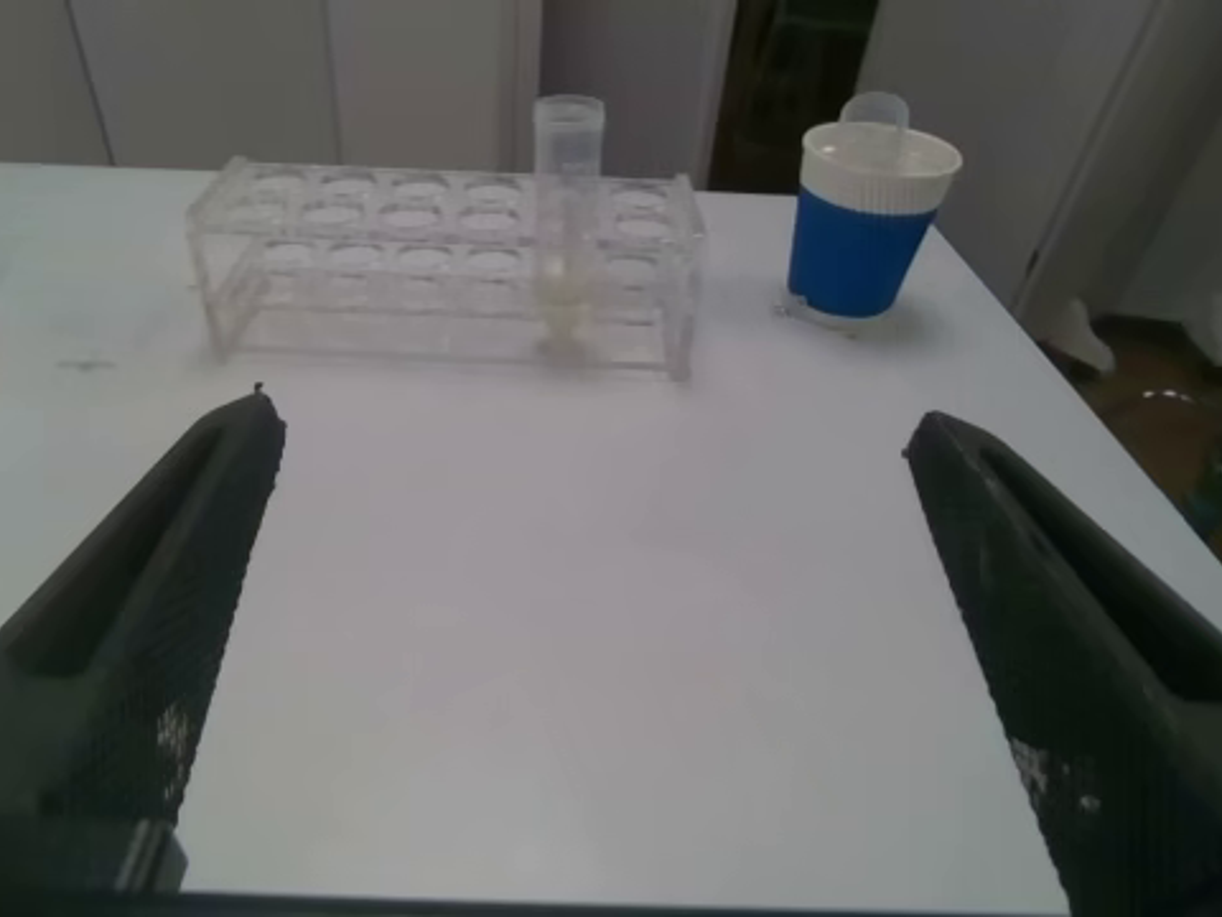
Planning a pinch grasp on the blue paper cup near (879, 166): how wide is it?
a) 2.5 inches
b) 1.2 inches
a
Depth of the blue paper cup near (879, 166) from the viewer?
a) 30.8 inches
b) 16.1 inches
b
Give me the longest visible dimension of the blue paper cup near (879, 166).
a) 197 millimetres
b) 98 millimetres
b
